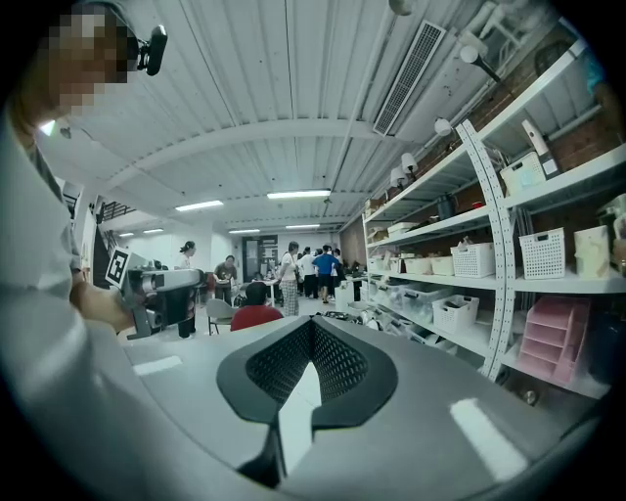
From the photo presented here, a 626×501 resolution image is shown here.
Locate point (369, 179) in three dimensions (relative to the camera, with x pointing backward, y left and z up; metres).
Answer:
(-2.945, -1.215, 1.447)

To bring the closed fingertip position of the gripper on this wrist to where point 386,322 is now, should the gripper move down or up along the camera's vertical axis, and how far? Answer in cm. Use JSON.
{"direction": "down", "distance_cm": 96.4}

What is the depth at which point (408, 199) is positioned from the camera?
1468mm

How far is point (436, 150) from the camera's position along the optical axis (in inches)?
52.77

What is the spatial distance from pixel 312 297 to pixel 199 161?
4.69 meters

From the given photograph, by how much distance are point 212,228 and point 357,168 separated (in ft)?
16.32

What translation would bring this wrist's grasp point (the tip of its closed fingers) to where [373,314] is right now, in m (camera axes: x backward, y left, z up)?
(-1.876, -0.890, -0.961)

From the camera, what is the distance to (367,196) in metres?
3.65

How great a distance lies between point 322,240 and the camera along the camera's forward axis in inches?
216.71

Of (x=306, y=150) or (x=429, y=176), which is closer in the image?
(x=429, y=176)

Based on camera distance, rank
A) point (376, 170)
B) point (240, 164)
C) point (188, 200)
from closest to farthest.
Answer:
1. point (240, 164)
2. point (376, 170)
3. point (188, 200)

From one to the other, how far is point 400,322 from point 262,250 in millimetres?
4828

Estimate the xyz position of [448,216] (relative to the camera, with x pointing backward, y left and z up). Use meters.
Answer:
(-0.907, -1.056, 0.229)

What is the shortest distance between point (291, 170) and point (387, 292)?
8.264ft

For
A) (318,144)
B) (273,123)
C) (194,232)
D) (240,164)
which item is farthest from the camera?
(194,232)

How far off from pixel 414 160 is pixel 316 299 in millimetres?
4357

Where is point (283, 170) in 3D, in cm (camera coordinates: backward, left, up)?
(-253.3, 55.8, 139.3)

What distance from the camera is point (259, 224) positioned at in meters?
5.12

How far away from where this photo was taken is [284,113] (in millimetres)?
1359

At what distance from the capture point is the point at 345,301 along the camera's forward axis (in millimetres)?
3149

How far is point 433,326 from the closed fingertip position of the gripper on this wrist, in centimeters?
144.4

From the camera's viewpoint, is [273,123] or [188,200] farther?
[188,200]

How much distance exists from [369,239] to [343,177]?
1408mm

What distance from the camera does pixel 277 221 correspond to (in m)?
5.14

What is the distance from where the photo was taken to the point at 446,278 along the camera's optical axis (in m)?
0.88

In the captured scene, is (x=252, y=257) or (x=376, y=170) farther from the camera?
(x=252, y=257)

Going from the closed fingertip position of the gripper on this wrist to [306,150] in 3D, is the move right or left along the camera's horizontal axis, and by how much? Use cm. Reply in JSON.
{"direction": "left", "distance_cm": 9.7}
